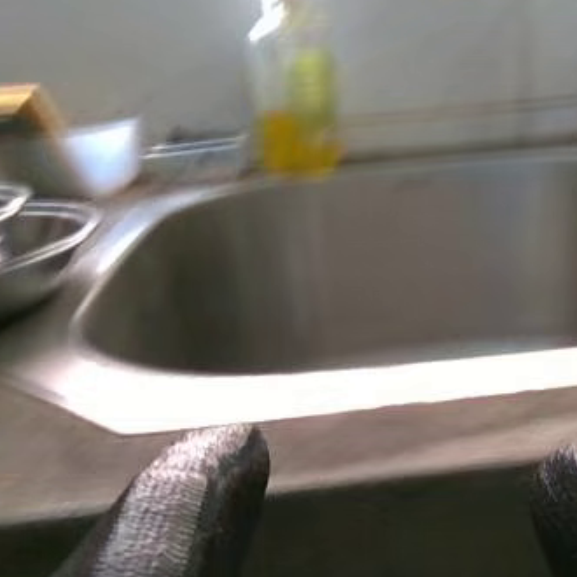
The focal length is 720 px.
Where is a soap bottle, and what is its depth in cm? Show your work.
Position in the image: (291, 58)
Endpoints: (250, 75), (332, 69)
Size in the image = √((332 − 250)² + (75 − 69)²) = 82 px
Actual size ≈ 7.1 cm
Distance from the camera = focal length × actual size ÷ size in the image = 720 × 7.1 ÷ 82 = 62.3 cm
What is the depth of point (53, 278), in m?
0.332
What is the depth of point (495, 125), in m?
0.696
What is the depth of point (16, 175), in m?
0.580
